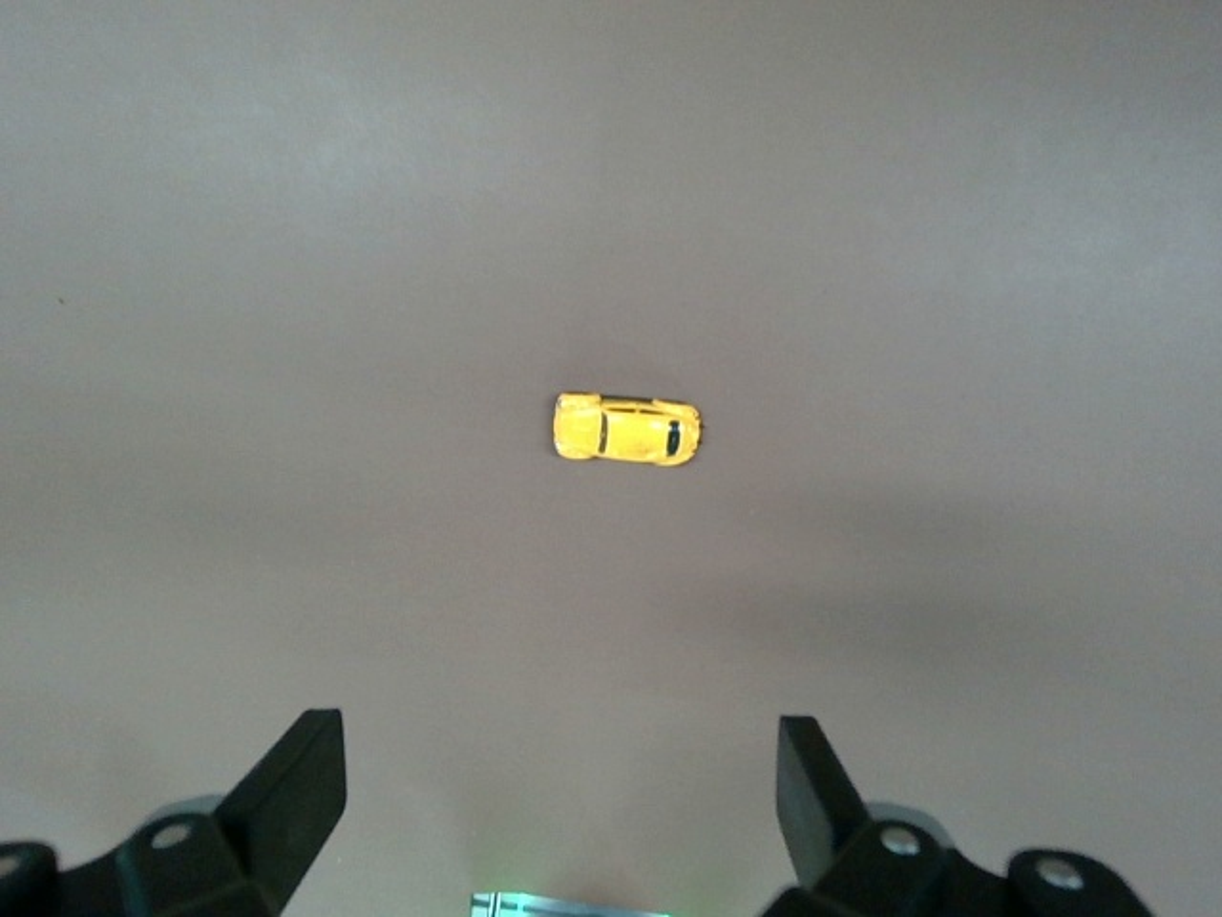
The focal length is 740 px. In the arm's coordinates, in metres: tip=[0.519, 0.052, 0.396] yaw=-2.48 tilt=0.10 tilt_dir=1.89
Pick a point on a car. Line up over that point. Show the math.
Car: at (627, 426)
Spot straight below the gripper: (611, 438)
Error right in the image ≈ 0.010 m
Error up in the image ≈ 0.008 m
Image right, in the arm's axes = (cos(yaw), sin(yaw)) = (cos(-2.48), sin(-2.48)) = (-0.789, -0.614)
Image up, in the arm's axes = (-sin(yaw), cos(yaw)) = (0.614, -0.789)
Move = error right * image right + error up * image up = 0.010 * (-0.789, -0.614) + 0.008 * (0.614, -0.789) = (-0.003, -0.012) m
Goal = tip + move = (0.519, 0.052) + (-0.003, -0.012) = (0.516, 0.040) m
Distance to move = sqrt((-0.003)^2 + (-0.012)^2) = 0.012 m
Already lined up (within 0.02 m)? 0.012 < 0.02, so yes
